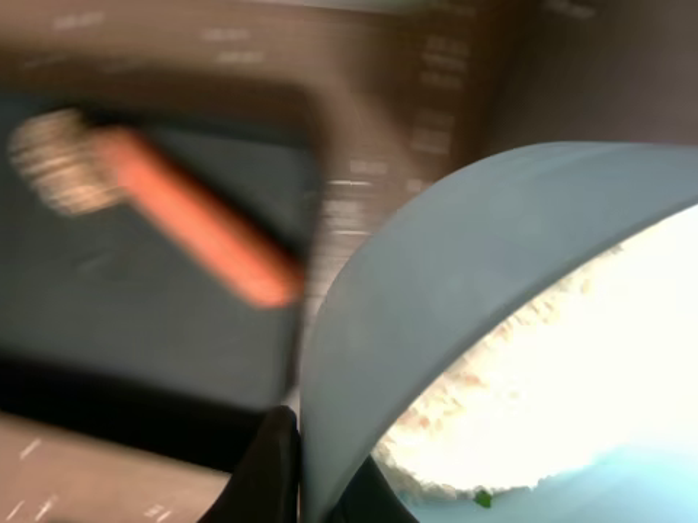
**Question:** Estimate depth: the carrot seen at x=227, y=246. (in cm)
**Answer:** 23.9 cm.

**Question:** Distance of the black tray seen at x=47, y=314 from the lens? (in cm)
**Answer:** 28.9 cm.

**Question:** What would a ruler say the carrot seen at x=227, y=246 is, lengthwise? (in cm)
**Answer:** 13.6 cm.

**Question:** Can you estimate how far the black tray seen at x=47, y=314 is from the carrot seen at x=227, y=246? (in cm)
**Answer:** 13.6 cm.

